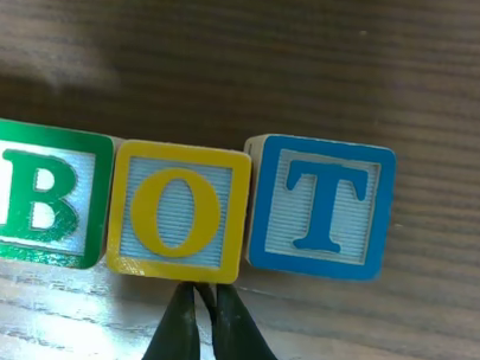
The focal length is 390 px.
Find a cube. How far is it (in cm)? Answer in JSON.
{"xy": [181, 184], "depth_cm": 8.4}
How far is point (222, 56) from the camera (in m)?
0.112
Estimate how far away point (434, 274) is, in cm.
11.7
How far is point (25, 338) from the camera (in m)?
0.117
